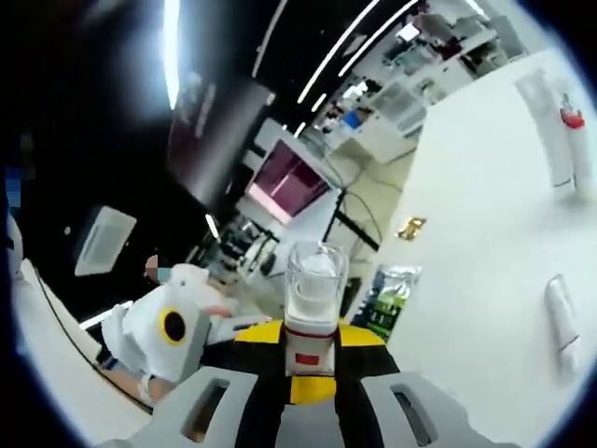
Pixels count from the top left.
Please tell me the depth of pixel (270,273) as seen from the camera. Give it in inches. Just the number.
25.5
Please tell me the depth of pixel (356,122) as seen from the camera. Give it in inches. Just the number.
96.8
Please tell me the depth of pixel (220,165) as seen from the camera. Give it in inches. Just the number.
23.0
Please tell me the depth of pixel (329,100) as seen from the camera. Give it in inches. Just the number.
156.7
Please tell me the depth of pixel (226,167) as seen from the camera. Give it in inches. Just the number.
22.9
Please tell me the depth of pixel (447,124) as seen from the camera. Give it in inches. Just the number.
20.0
